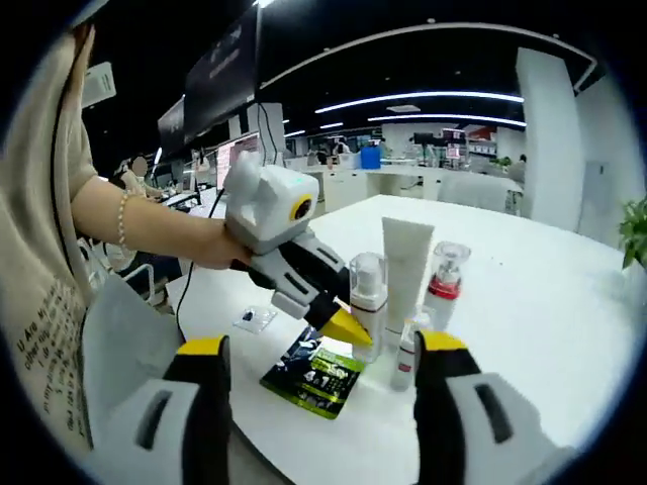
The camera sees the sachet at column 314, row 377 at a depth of 23.5 centimeters.
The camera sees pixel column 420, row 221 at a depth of 73.1 centimeters.
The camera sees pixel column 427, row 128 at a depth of 484.9 centimeters.
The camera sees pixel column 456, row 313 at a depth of 30.0 centimeters.
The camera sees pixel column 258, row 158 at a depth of 16.4 centimeters.
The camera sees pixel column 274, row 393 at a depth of 21.6 centimeters.
